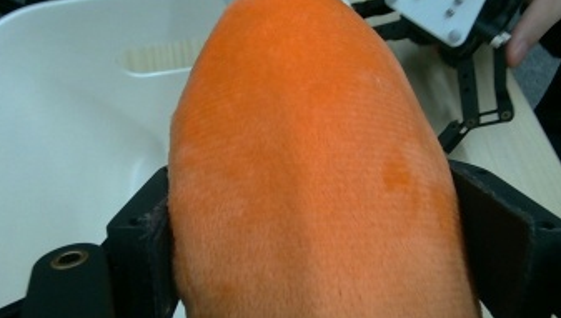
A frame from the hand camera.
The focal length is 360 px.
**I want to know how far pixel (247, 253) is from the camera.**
It's about 6.3 cm away.

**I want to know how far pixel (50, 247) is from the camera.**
It's about 20.7 cm away.

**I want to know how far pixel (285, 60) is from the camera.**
It's about 7.2 cm away.

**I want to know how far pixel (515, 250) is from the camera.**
It's about 6.6 cm away.

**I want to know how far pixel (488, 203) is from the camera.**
It's about 7.3 cm away.

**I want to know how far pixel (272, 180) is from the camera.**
It's about 6.5 cm away.

